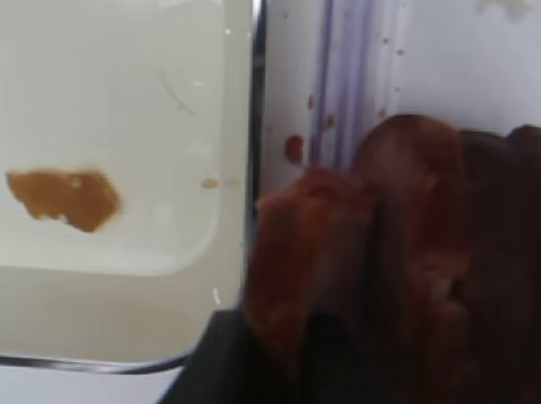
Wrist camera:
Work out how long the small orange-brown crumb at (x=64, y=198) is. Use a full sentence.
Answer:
In real life, the small orange-brown crumb at (x=64, y=198) is about 2.5 cm long.
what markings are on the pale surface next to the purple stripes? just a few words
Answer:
small reddish-brown spots
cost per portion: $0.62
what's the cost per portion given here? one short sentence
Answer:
the cost per portion is $0.62.
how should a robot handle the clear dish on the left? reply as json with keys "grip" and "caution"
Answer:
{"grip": "hold it firmly by the rim and keep it level", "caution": "avoid knocking it or squeezing too hard"}
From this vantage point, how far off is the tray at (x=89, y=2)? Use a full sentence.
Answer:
The distance from the camera to the tray at (x=89, y=2) is 16.1 cm.
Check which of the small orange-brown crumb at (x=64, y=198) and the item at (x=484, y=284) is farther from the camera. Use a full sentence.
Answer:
Looking at the small orange-brown crumb at (x=64, y=198) and the item at (x=484, y=284), the one further back is the small orange-brown crumb.
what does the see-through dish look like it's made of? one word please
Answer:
glass
